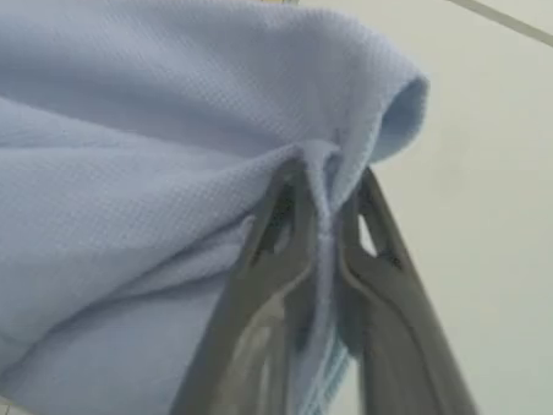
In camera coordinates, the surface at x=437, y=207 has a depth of 33in.
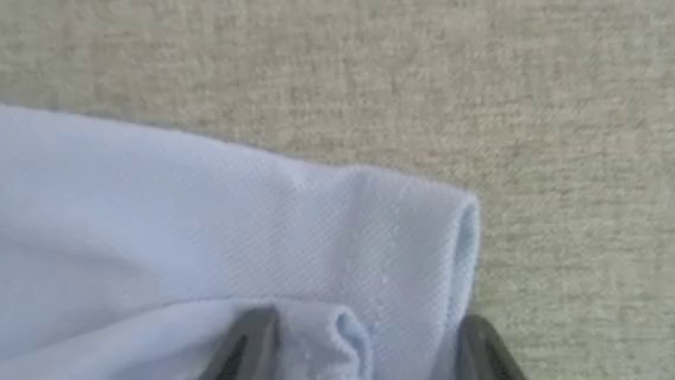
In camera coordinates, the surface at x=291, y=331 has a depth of 4in.
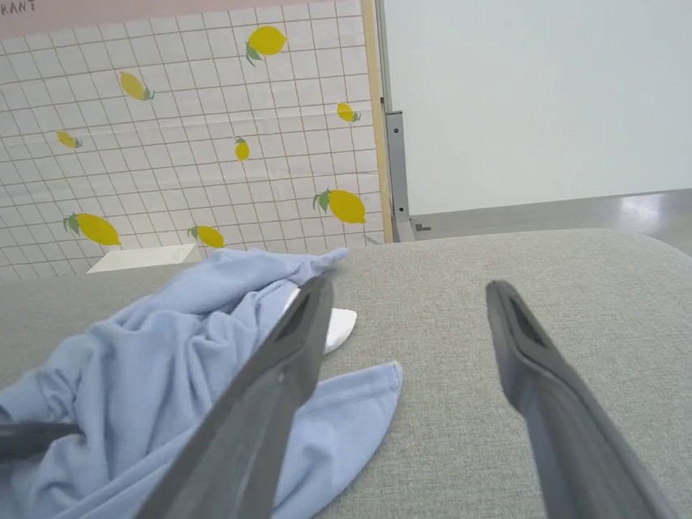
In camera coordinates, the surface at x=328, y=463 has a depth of 8in.
